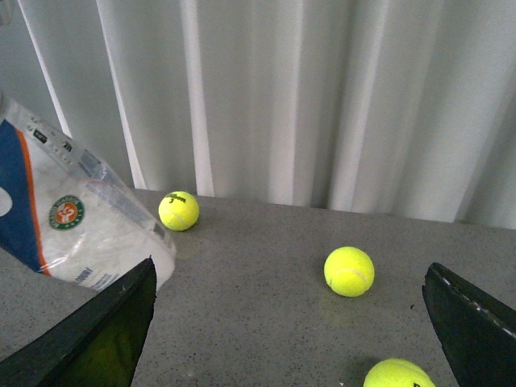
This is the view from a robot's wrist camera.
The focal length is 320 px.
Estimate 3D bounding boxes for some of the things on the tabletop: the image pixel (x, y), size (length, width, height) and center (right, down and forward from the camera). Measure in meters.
yellow tennis ball: [348, 271]; [0.063, 0.042, 0.063]; [0.123, 0.117, 0.440] m

